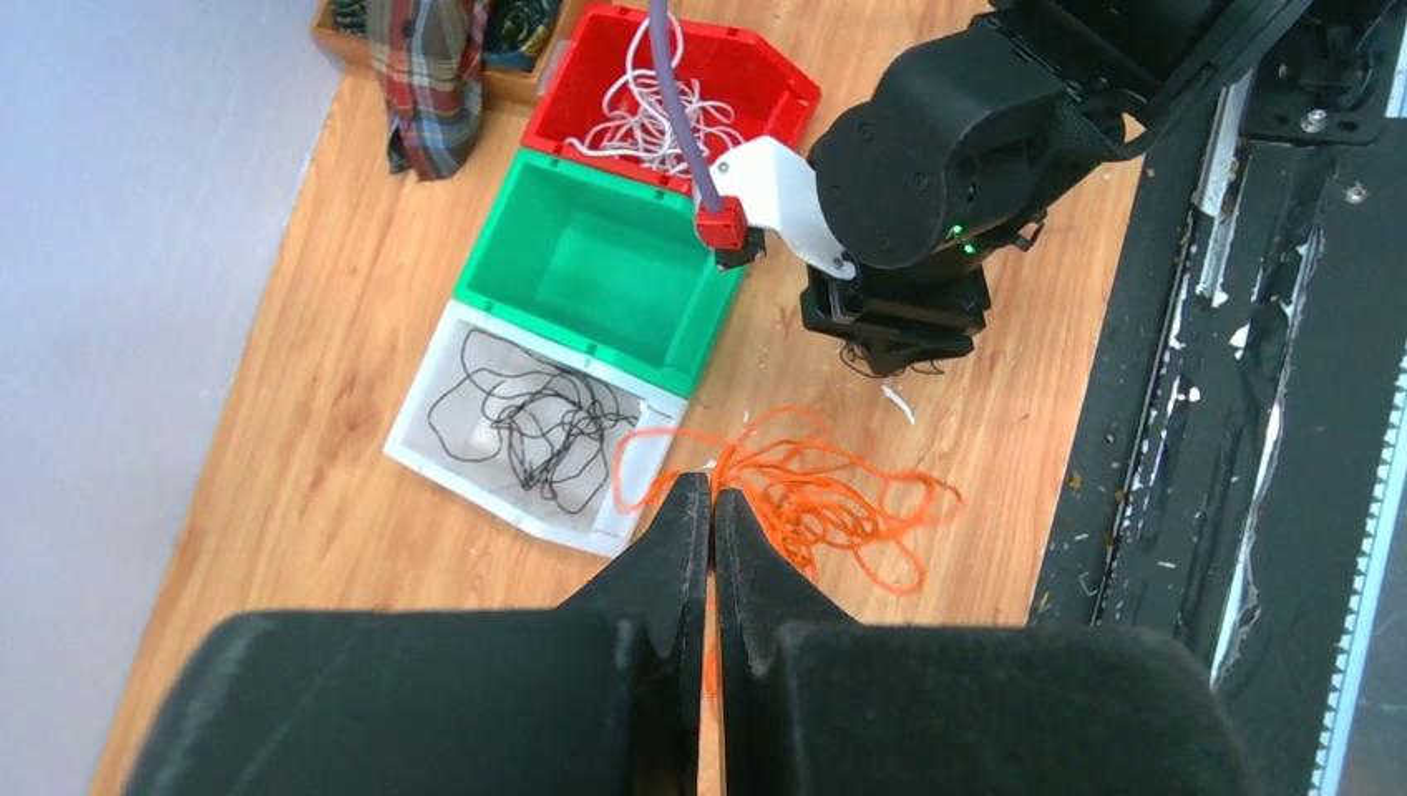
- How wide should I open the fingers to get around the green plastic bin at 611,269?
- ~4.7 in
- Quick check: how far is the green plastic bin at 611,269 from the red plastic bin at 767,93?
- ~6.9 in
